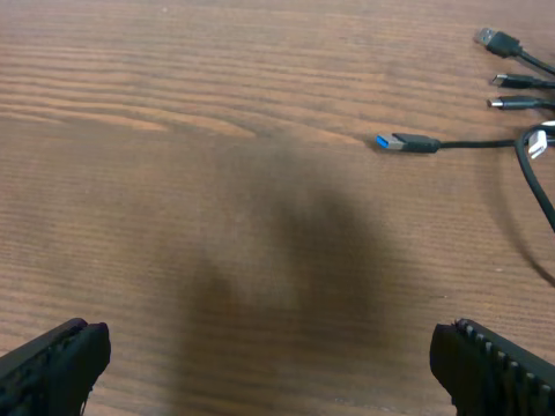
I need to know which of the point at column 523, row 393 and the point at column 65, row 254 is farther from the camera. Answer: Out of the point at column 523, row 393 and the point at column 65, row 254, the one further from the camera is the point at column 65, row 254.
How far from the camera would you say the point at column 68, row 214 is, in centimetres? Answer: From the lens, the point at column 68, row 214 is about 22.8 centimeters away.
Is the point at column 202, row 339 more in the foreground than the point at column 229, row 29? Reply YES or NO. Answer: YES.
